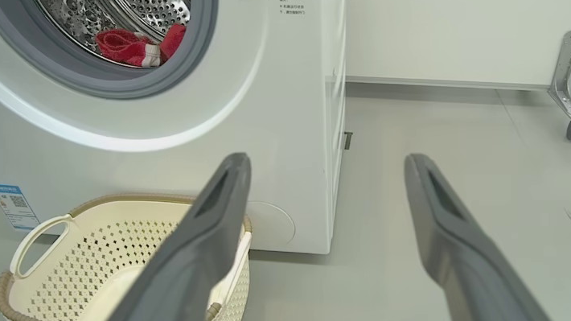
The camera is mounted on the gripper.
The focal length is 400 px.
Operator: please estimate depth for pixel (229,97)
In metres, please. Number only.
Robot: 0.501
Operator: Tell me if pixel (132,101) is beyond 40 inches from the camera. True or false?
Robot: false
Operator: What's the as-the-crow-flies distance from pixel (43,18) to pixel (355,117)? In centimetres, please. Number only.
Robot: 70.3
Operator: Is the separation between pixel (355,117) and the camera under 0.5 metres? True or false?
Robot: false
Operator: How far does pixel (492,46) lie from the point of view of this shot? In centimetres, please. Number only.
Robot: 94.2
